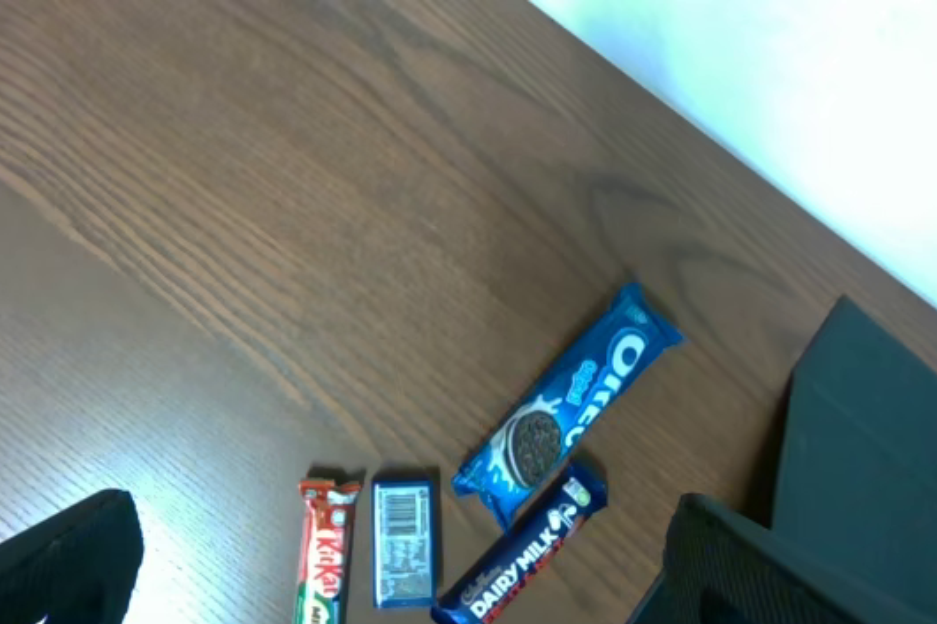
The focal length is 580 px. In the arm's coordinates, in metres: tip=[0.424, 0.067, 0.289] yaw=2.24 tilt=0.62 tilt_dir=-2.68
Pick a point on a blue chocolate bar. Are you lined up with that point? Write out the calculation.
Blue chocolate bar: pixel (467, 608)
Where the gripper would land if it went straight down: (331, 434)
Gap right in the image ≈ 0.090 m
Gap up in the image ≈ -0.111 m
Image right, in the arm's axes = (cos(yaw), sin(yaw)) = (cos(2.24), sin(2.24)) = (-0.620, 0.784)
Image up, in the arm's axes = (-sin(yaw), cos(yaw)) = (-0.784, -0.620)
Move = gap right * image right + gap up * image up = 0.090 * (-0.620, 0.784) + (-0.111) * (-0.784, -0.620) = (0.031, 0.139) m
Goal = tip + move = (0.424, 0.067) + (0.031, 0.139) = (0.455, 0.206) m
Distance to move = sqrt(0.031^2 + 0.139^2) = 0.142 m
Lined up (within 0.02 m)? 0.142 >= 0.02, so no
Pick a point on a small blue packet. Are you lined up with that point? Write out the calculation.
Small blue packet: pixel (600, 365)
Where the gripper would land if it went straight down: (331, 434)
Gap right in the image ≈ 0.172 m
Gap up in the image ≈ 0.046 m
Image right, in the arm's axes = (cos(yaw), sin(yaw)) = (cos(2.24), sin(2.24)) = (-0.620, 0.784)
Image up, in the arm's axes = (-sin(yaw), cos(yaw)) = (-0.784, -0.620)
Move = gap right * image right + gap up * image up = 0.172 * (-0.620, 0.784) + 0.046 * (-0.784, -0.620) = (-0.143, 0.106) m
Goal = tip + move = (0.424, 0.067) + (-0.143, 0.106) = (0.281, 0.173) m
Distance to move = sqrt((-0.143)^2 + 0.106^2) = 0.178 m
Lined up (within 0.02 m)? 0.178 >= 0.02, so no
